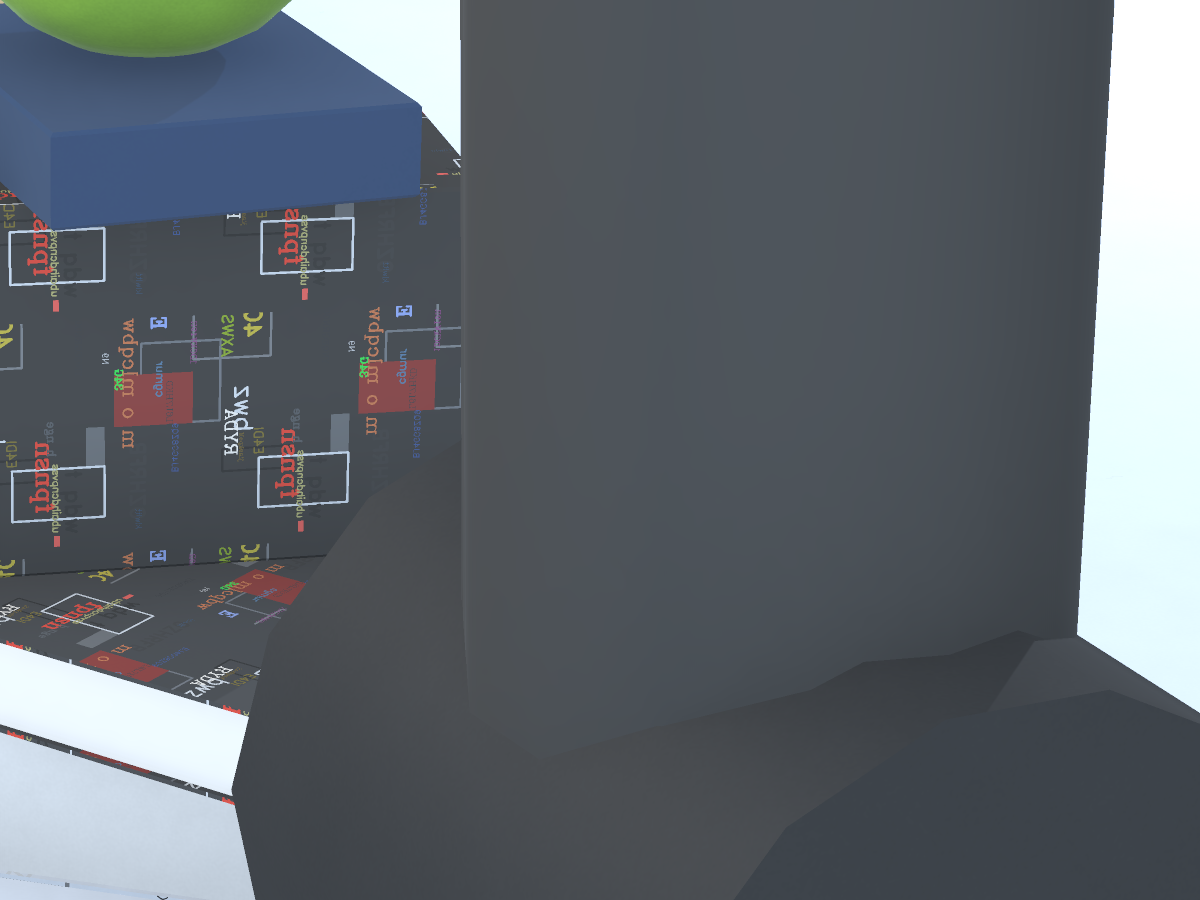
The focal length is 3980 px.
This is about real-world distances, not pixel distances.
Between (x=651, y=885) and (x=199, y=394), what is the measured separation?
0.381 metres

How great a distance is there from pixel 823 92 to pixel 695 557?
0.061 metres

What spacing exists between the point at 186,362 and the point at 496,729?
0.337m

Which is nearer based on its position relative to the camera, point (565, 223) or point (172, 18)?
point (565, 223)

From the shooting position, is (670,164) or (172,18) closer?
(670,164)

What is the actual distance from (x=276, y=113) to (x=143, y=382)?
6.7 centimetres

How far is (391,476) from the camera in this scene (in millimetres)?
865

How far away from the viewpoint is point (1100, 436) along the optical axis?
1.127 metres

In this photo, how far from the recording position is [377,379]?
856 millimetres

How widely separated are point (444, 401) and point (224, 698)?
0.099 meters

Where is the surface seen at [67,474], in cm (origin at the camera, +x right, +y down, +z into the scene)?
(-11.3, 0.5, 84.4)

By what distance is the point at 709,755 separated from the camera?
1.600ft

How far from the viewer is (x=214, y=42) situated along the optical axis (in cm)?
84.2

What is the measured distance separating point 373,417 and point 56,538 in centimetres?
7.2

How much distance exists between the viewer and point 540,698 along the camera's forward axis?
0.506m

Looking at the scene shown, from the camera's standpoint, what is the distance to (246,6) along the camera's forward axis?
0.833 meters

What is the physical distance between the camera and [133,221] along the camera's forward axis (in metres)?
0.811

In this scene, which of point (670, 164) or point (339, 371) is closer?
point (670, 164)

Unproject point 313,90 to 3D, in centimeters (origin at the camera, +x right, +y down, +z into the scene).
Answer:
(-6.0, -7.5, 83.6)

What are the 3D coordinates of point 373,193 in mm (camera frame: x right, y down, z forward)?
(-47, -54, 832)

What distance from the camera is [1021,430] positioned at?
0.494 m
